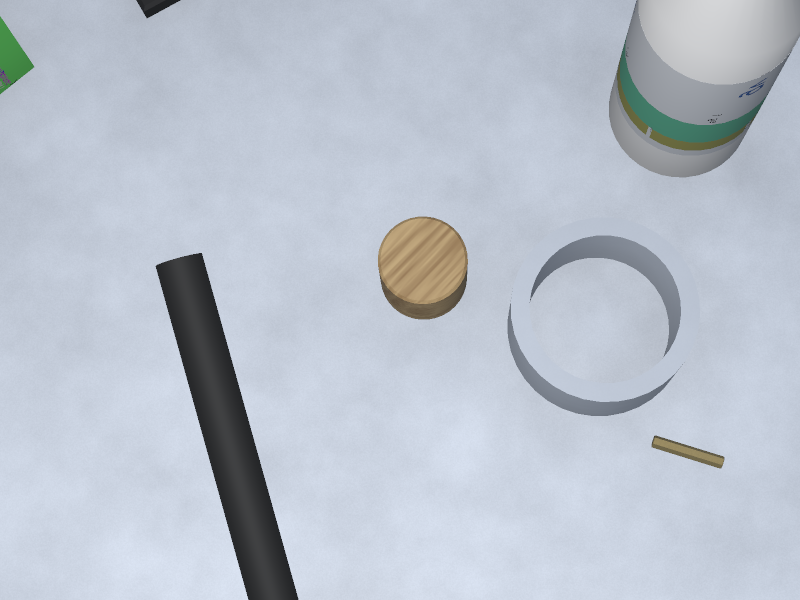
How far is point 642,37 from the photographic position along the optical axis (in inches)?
31.44

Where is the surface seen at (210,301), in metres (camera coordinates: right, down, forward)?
(-0.086, 0.001, 0.785)

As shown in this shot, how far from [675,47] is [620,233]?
13.6cm

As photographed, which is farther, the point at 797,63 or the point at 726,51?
the point at 797,63

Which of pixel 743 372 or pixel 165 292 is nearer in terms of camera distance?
pixel 165 292

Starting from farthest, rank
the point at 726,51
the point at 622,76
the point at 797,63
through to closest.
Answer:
the point at 797,63 → the point at 622,76 → the point at 726,51

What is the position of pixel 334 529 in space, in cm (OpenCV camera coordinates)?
(-3.4, 11.9, 89.8)

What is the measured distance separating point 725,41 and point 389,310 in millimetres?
257

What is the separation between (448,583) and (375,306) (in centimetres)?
15.1

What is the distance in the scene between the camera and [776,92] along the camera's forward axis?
94.2 cm

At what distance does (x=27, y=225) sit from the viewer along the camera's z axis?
3.073 feet

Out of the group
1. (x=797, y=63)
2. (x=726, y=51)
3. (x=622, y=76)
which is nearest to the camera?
(x=726, y=51)

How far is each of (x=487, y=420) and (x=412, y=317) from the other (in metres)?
0.067

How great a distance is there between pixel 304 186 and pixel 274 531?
0.227 metres

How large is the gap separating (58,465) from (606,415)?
289 millimetres

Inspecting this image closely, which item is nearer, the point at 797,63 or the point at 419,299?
the point at 419,299

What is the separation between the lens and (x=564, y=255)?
90.0cm

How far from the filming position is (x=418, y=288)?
2.888 feet

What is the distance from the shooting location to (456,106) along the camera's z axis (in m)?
0.945

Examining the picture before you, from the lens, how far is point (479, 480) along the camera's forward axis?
0.901 m

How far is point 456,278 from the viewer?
2.889ft

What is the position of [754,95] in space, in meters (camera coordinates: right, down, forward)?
(0.167, -0.096, 0.816)

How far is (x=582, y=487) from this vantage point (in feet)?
2.949
